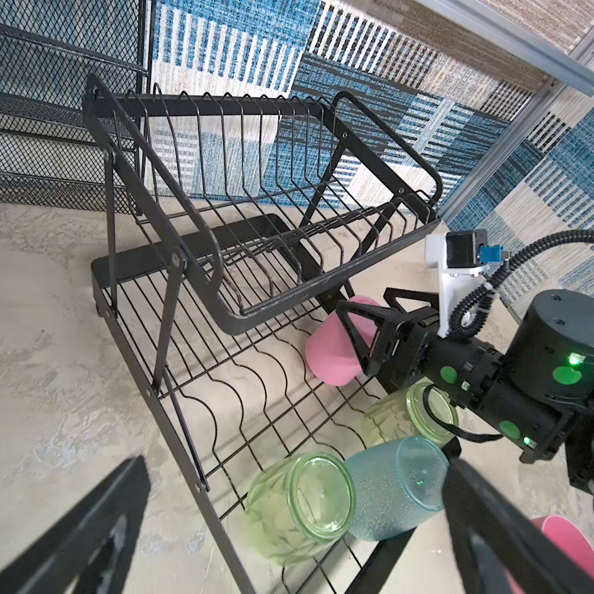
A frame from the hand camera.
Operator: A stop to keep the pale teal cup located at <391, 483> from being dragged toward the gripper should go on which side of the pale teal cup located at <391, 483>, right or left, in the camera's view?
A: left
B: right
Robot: A: left
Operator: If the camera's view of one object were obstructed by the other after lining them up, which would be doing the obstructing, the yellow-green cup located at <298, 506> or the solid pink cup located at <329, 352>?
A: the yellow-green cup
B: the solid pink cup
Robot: A: the yellow-green cup
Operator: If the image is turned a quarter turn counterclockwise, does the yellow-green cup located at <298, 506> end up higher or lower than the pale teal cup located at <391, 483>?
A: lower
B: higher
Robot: A: lower
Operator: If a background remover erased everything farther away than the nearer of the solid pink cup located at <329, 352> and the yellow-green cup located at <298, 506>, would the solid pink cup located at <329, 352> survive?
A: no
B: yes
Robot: A: no
